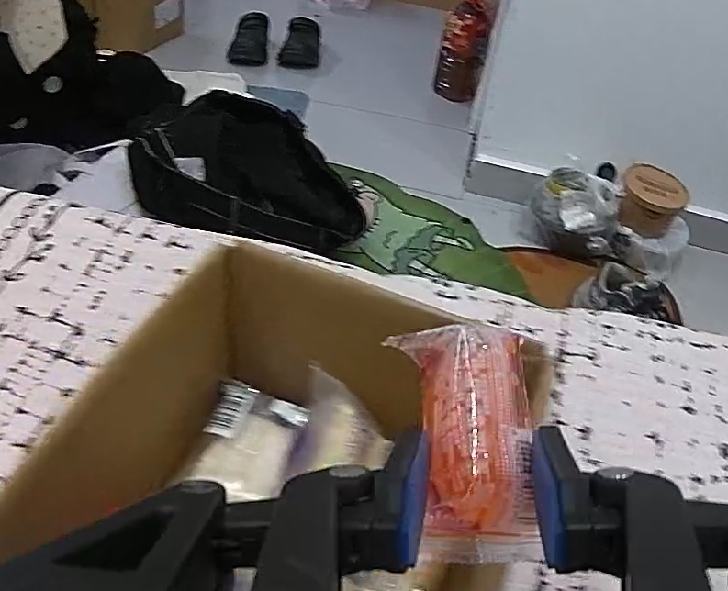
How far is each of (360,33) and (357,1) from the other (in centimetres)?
22.7

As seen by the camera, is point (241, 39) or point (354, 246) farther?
point (241, 39)

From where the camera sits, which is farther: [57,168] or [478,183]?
[478,183]

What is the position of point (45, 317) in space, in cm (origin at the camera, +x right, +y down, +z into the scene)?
(-19.4, 1.4, 38.3)

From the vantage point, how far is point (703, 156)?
4.064ft

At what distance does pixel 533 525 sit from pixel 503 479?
1.2 centimetres

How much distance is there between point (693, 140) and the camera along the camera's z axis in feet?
4.02

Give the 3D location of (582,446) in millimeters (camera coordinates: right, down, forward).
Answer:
(114, 81, 345)

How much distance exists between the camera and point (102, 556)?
3.31 inches

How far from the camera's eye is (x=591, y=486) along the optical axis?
103 mm

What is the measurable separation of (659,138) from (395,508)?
1328mm

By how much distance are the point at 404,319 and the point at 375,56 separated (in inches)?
68.37

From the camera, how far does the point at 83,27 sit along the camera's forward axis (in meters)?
1.25

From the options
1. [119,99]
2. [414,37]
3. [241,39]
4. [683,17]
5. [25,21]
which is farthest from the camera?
[414,37]

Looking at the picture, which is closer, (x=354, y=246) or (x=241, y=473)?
(x=241, y=473)

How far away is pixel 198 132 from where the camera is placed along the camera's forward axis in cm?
100.9

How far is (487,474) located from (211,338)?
0.20 meters

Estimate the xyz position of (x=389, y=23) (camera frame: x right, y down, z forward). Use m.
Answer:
(0.062, -0.878, 2.098)

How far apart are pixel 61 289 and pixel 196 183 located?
551 millimetres

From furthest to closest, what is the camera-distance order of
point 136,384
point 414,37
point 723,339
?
point 414,37, point 723,339, point 136,384

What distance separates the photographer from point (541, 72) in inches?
48.63

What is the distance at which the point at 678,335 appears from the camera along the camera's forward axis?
0.41m

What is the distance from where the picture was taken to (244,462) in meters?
0.29
